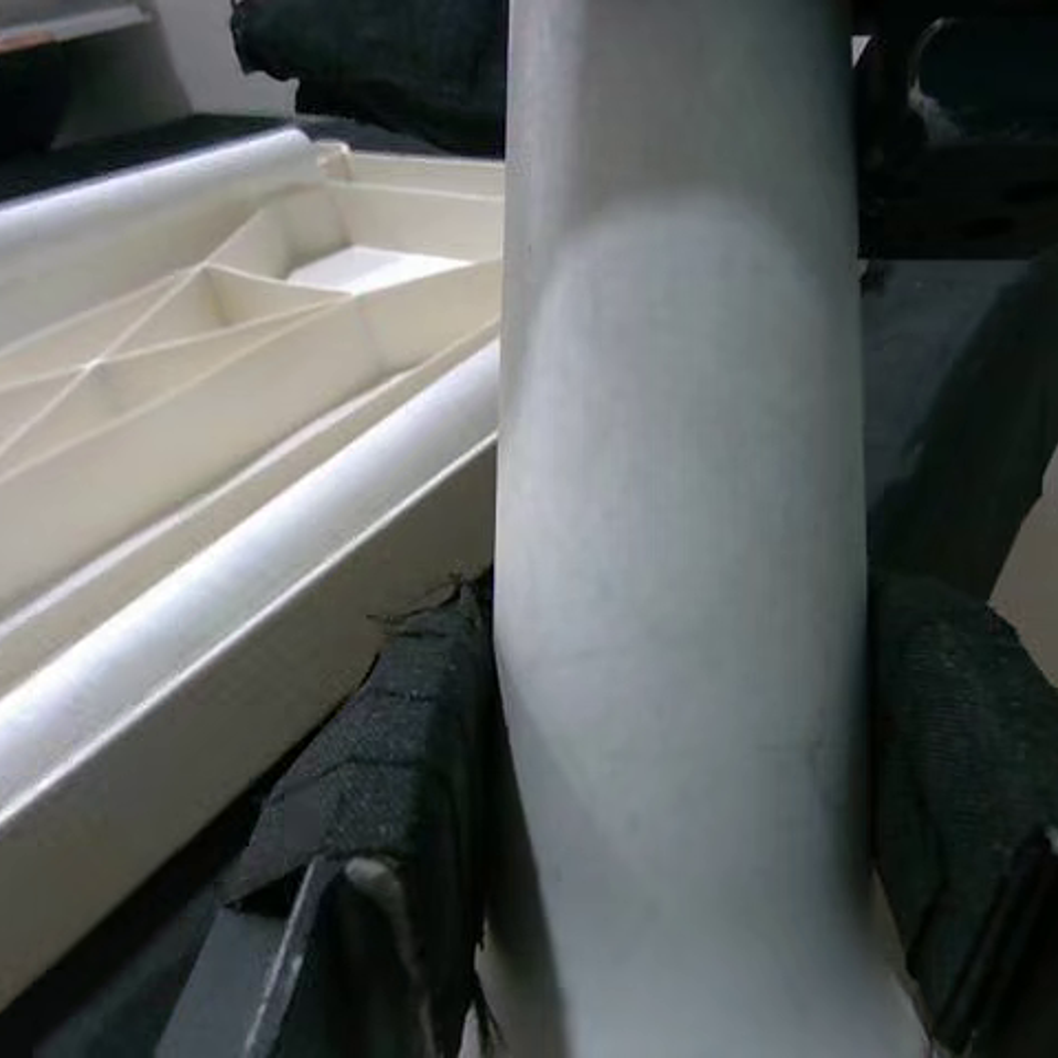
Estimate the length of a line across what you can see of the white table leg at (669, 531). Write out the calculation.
Real size ≈ 3.5 cm
Edges: (497, 544), (864, 518)
Size in pixels = sqrt((864 - 497)^2 + (544 - 518)^2) = 368 px
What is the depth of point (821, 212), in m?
0.08
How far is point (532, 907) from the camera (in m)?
0.08
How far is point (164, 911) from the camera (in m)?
0.17
